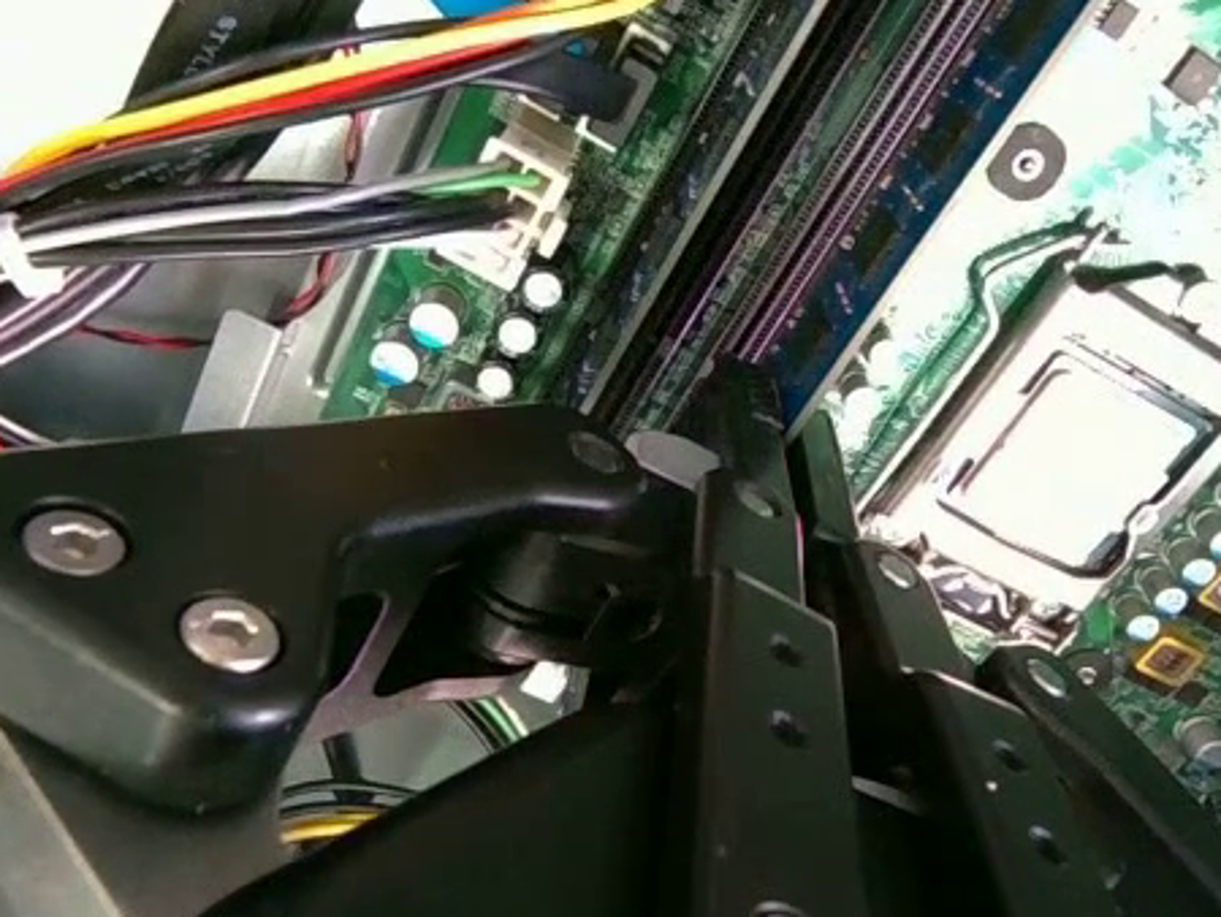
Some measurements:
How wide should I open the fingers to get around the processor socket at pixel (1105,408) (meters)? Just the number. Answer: 0.055
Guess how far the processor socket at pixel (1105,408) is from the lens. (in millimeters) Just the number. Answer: 180
